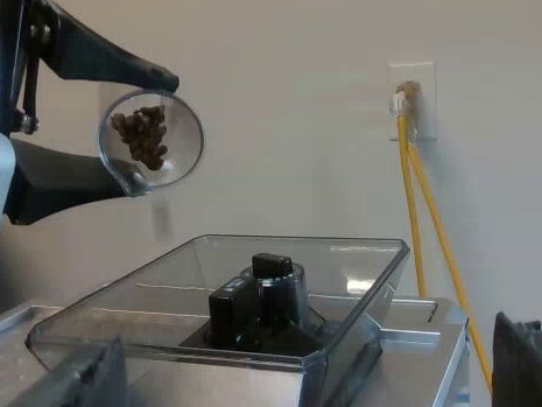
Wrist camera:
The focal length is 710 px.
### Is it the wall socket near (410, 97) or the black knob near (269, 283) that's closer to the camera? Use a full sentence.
Looking at the wall socket near (410, 97) and the black knob near (269, 283), the camera sits closer to the black knob.

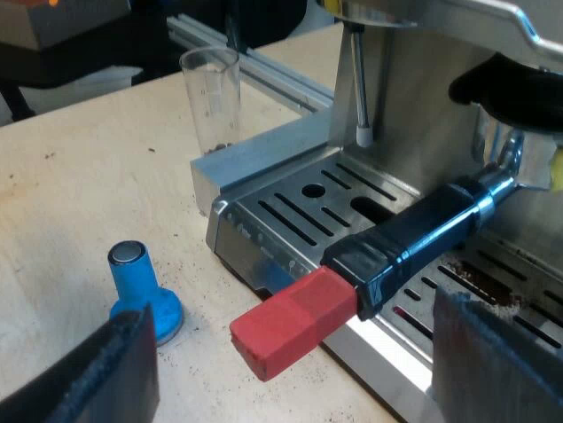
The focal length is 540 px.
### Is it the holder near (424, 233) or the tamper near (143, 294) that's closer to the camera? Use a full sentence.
Looking at the holder near (424, 233) and the tamper near (143, 294), the camera sits closer to the holder.

